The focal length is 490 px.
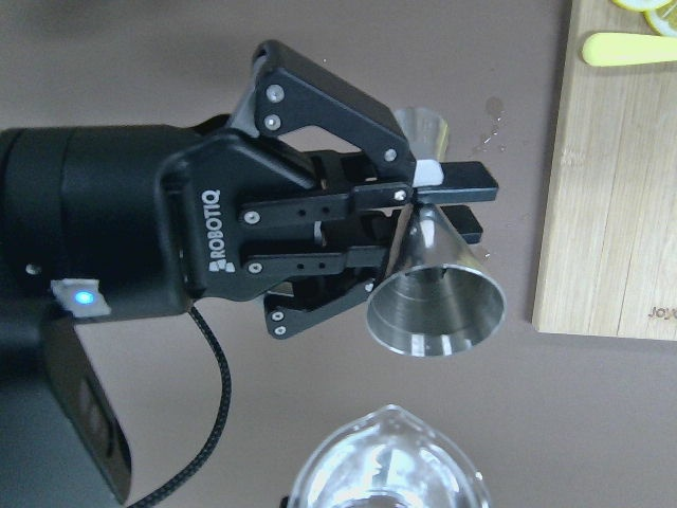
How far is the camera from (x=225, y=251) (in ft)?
0.625

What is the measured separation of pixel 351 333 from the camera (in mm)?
441

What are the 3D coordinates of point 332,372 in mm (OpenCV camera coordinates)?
(-7, 111, 452)

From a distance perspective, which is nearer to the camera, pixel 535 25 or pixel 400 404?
pixel 535 25

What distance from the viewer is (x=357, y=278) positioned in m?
0.217

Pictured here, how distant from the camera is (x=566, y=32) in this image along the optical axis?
360 millimetres

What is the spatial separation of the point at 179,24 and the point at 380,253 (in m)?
0.296

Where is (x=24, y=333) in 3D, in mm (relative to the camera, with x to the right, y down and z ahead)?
(-66, 17, 102)

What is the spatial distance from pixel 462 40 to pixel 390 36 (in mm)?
54

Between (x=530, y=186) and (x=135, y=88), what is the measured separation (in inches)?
13.06

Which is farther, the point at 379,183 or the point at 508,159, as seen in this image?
the point at 508,159

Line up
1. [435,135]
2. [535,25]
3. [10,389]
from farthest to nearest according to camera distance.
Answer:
[535,25]
[435,135]
[10,389]

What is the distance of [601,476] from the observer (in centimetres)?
45.1

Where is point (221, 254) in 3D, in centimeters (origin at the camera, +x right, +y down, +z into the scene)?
(-4.6, 0.1, 19.1)

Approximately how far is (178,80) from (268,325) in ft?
0.875

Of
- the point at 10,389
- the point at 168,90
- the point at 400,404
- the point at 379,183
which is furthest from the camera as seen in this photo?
the point at 400,404

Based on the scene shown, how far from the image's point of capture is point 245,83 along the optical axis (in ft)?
1.294

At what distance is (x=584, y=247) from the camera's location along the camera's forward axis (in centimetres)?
38.2

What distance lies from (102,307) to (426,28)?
314mm

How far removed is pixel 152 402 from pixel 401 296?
38.2 cm

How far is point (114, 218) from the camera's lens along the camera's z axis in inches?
6.22

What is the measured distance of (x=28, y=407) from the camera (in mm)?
105

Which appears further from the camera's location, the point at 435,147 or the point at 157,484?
the point at 157,484
